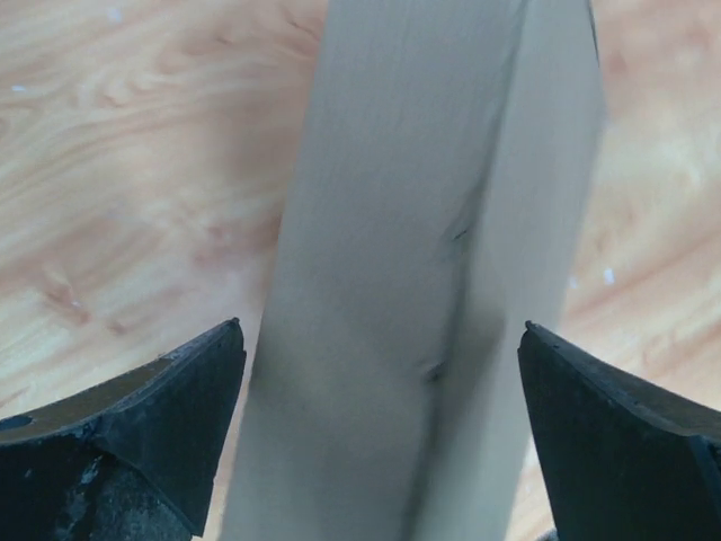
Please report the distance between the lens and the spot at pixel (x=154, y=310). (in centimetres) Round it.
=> ~29 cm
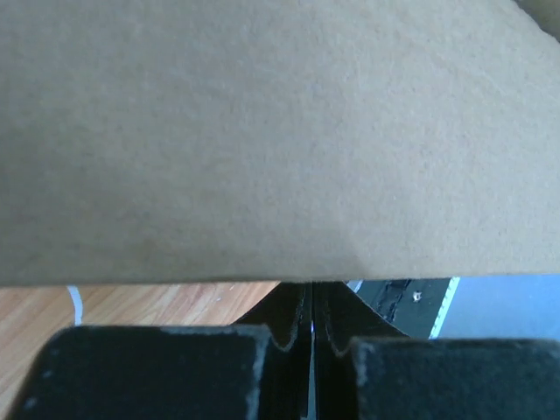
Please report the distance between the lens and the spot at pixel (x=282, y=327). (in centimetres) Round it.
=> ~8 cm
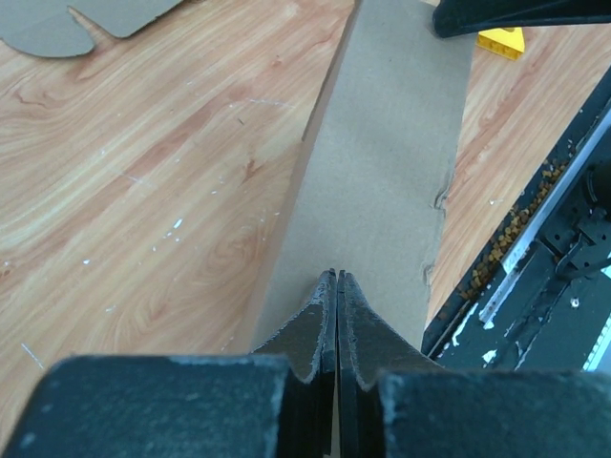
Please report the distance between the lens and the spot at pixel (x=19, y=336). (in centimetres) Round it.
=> ~30 cm
